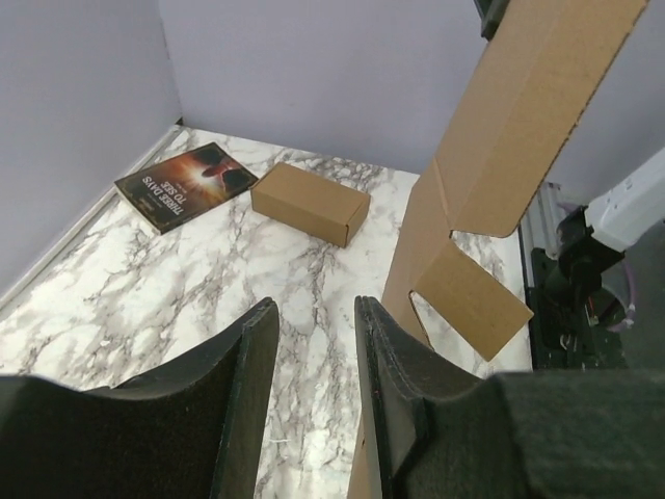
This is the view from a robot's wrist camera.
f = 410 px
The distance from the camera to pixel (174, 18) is 765 mm.
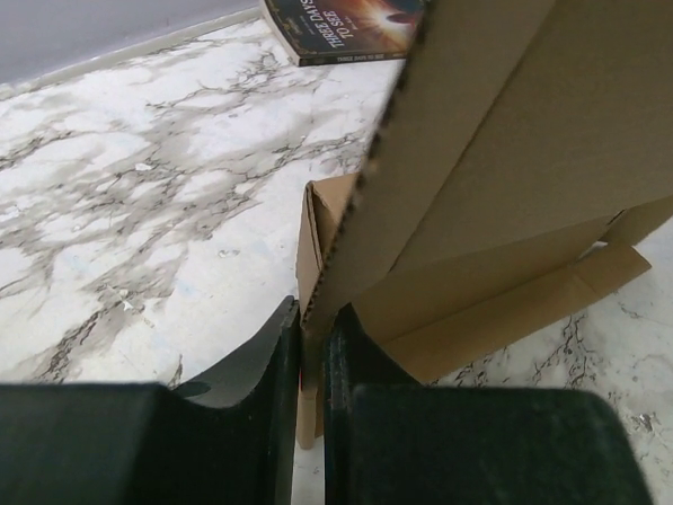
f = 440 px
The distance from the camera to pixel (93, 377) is 204 mm.
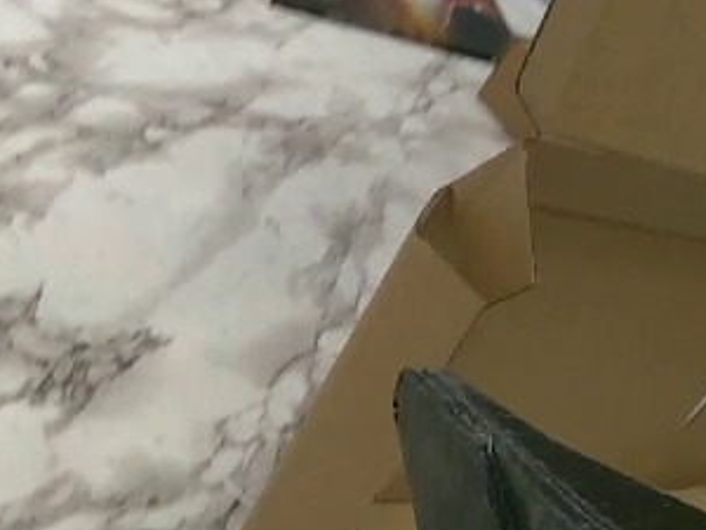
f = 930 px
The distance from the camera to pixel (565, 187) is 273 mm.
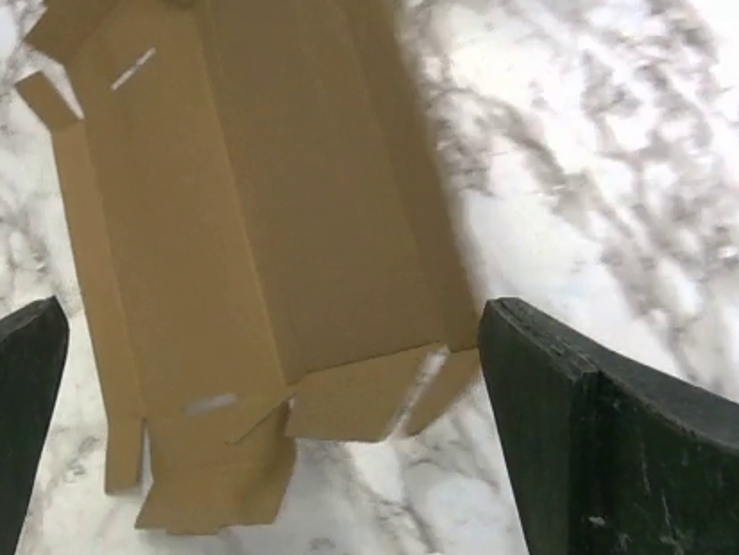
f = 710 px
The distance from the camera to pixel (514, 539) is 411 mm.
